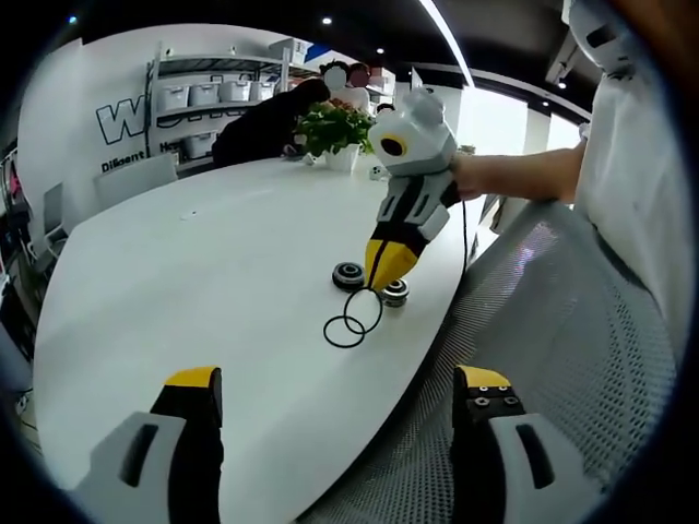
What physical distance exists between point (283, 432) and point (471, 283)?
1.070ft

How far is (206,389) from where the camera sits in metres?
0.077

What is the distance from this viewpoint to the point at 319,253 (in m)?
0.365

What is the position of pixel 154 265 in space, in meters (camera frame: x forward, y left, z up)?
(0.300, 0.329, -0.001)

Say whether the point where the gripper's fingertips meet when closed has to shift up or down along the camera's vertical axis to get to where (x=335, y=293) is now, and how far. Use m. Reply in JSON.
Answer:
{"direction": "up", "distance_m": 0.024}

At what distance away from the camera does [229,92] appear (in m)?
1.545

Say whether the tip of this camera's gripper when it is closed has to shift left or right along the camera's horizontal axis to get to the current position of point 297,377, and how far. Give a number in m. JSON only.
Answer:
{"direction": "left", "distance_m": 0.046}

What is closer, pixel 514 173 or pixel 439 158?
pixel 439 158

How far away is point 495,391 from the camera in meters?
0.073

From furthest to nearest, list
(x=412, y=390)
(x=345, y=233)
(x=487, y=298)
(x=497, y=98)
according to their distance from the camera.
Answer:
1. (x=497, y=98)
2. (x=345, y=233)
3. (x=487, y=298)
4. (x=412, y=390)

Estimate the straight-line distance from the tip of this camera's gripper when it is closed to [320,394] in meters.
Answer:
0.084

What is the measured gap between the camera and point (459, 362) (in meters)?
0.205

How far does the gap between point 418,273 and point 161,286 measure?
394 mm

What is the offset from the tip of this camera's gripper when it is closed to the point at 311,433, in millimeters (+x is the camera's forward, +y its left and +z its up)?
(30, 29, -74)

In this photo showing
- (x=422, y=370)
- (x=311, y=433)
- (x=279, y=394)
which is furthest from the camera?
(x=422, y=370)

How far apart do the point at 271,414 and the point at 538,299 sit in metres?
0.260

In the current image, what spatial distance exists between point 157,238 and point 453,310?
0.579m

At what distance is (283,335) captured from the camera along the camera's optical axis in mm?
228

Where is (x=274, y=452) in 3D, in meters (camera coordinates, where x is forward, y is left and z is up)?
(0.127, 0.053, -0.143)

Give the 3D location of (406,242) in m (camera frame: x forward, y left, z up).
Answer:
(0.194, -0.054, 0.020)

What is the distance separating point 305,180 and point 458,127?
538.8 centimetres

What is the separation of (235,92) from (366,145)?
71.44 inches

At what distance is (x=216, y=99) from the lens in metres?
1.563

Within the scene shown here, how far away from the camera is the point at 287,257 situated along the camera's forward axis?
13.82 inches

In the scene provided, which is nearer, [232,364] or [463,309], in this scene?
[232,364]

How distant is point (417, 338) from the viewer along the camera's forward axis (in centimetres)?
23.5

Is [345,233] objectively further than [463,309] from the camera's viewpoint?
Yes
